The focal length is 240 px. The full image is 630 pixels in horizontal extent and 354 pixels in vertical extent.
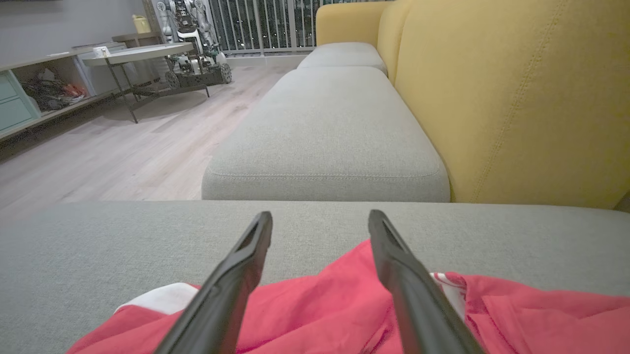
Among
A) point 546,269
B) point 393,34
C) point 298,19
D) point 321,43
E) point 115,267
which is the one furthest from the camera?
point 298,19

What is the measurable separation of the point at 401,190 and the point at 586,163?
31.6 cm

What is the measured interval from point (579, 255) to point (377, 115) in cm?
51.8

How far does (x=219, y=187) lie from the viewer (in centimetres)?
53.4

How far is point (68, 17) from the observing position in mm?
1941

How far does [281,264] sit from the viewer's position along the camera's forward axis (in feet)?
0.843

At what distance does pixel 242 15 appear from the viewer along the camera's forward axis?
337.7cm

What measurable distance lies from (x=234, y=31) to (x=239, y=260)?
437.4 cm

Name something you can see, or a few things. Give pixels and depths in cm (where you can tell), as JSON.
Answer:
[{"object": "red garment", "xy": [335, 295]}, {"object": "low table", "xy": [142, 54], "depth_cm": 170.0}]

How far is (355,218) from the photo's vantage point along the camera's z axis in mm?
319

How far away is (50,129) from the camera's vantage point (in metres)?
1.878

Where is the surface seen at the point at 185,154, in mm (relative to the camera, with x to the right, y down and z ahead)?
(-735, -242, 1366)

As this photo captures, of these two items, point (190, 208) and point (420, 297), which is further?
point (190, 208)

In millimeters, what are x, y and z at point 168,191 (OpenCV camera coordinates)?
(-657, -24, 1077)

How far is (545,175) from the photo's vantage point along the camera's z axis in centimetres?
42.6

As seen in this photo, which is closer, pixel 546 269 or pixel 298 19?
pixel 546 269

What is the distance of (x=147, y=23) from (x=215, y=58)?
766 millimetres

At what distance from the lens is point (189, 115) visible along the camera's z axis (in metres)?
1.915
